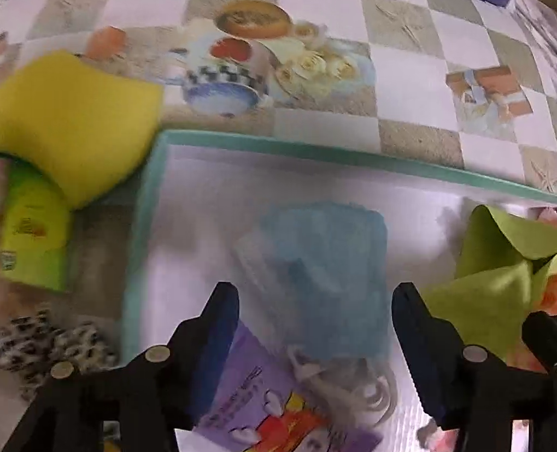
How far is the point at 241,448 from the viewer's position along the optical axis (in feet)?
0.41

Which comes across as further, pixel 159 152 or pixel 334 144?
pixel 334 144

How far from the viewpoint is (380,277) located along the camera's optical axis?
0.16 metres

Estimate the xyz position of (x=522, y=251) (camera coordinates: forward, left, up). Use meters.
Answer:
(0.155, -0.139, -0.017)

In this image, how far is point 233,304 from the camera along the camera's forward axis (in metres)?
0.11

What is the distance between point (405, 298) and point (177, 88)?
0.557ft

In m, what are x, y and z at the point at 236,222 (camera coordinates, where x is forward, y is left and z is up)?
(0.173, 0.022, 0.001)

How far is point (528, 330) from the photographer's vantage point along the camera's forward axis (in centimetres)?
9.2

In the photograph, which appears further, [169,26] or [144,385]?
[169,26]

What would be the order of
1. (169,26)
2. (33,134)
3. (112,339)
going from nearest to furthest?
(33,134)
(112,339)
(169,26)

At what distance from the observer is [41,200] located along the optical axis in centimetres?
14.1

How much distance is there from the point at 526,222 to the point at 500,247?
24 millimetres

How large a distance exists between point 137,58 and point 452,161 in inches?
8.79

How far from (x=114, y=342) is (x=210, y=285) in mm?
64

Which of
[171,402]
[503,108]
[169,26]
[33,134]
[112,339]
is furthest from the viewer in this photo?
[503,108]

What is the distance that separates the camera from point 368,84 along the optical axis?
20.2 centimetres

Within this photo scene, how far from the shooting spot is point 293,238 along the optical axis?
156 millimetres

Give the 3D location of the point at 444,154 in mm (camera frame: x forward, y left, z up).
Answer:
(204, -112, 48)

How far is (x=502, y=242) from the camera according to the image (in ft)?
0.57

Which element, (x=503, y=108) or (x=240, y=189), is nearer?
(x=240, y=189)

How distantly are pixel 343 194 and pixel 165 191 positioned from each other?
3.81 inches

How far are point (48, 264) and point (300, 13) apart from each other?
0.23m

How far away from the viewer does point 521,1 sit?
10.54 inches
